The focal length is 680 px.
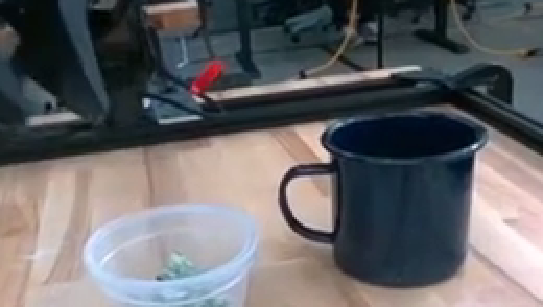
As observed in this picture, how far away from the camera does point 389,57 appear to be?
13.104ft

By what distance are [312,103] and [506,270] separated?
0.398 m

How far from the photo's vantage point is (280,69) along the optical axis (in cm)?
377.9

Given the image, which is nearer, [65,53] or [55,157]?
[65,53]

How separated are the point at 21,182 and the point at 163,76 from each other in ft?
0.785

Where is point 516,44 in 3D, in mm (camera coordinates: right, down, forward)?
(1399, -610, 4230)

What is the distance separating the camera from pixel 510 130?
710 mm

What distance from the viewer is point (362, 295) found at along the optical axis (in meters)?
0.437

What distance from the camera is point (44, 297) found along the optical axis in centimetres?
45.3

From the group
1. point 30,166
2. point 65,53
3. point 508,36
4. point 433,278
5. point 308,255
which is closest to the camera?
point 65,53

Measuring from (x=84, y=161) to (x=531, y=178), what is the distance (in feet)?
1.422

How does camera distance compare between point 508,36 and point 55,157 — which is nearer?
point 55,157

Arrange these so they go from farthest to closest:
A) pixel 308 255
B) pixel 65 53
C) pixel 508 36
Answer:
pixel 508 36
pixel 308 255
pixel 65 53

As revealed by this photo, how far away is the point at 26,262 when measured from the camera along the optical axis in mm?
506

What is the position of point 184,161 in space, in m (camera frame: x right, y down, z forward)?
(-0.090, 0.009, 0.697)

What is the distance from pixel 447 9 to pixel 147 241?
4.020m

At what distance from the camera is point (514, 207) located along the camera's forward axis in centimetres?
54.6

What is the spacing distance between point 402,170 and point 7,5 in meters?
0.234

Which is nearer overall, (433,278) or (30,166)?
(433,278)

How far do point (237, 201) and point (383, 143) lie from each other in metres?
0.155

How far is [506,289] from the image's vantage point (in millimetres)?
435

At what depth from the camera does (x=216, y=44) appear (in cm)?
409.7

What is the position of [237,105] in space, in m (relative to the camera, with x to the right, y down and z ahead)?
(-0.043, -0.055, 0.815)
